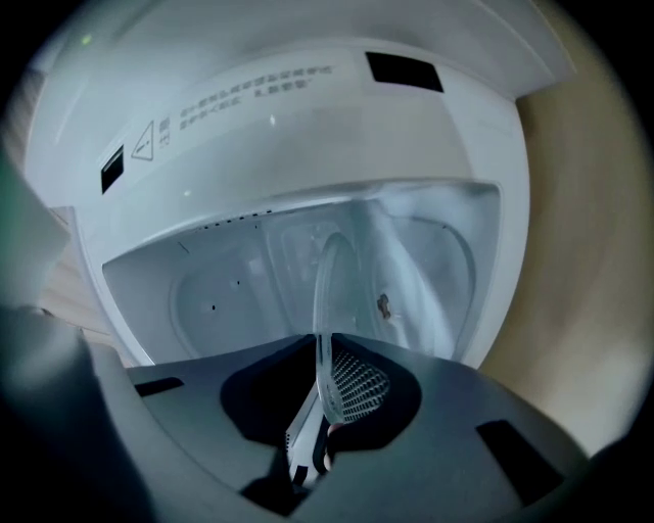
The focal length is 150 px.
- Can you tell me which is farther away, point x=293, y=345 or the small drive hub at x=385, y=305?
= small drive hub at x=385, y=305
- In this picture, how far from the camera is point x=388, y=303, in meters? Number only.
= 0.187
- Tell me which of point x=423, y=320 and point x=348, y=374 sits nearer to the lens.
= point x=348, y=374
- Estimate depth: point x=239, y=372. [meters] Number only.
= 0.054
